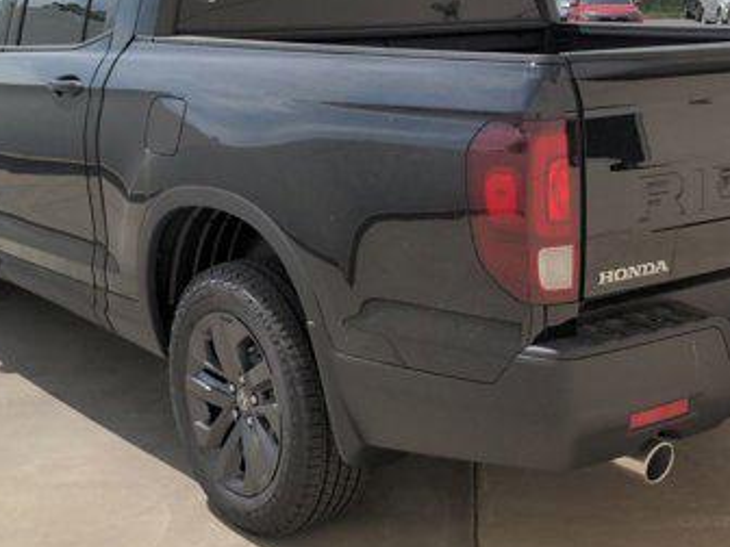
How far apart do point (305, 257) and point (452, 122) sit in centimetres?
60

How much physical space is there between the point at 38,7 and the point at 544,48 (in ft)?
6.58

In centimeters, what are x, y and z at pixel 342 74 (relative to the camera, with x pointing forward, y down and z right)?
(286, -50, -6)

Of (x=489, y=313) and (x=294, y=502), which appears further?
(x=294, y=502)

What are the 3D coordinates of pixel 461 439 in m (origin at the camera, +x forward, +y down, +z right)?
(2.74, 0.39, 0.23)

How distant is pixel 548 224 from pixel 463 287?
10.3 inches

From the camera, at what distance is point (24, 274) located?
4.52m

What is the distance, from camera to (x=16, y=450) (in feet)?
13.7

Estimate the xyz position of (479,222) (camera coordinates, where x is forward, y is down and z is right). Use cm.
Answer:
(255, -11, 25)

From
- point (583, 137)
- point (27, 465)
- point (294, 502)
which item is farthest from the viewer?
point (27, 465)

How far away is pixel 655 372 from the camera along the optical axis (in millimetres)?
2617

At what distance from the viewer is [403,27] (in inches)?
166

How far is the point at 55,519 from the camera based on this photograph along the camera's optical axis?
3.66m

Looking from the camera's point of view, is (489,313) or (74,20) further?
(74,20)

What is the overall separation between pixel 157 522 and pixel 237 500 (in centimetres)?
34

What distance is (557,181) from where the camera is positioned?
247cm

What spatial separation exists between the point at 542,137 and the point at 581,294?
0.37 metres

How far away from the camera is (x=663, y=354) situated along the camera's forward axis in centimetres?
262

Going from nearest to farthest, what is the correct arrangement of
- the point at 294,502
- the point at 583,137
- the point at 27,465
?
1. the point at 583,137
2. the point at 294,502
3. the point at 27,465

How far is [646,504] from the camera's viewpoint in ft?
11.9

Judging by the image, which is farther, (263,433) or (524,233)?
(263,433)

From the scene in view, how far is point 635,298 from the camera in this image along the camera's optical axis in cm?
272

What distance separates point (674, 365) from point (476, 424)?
476 mm
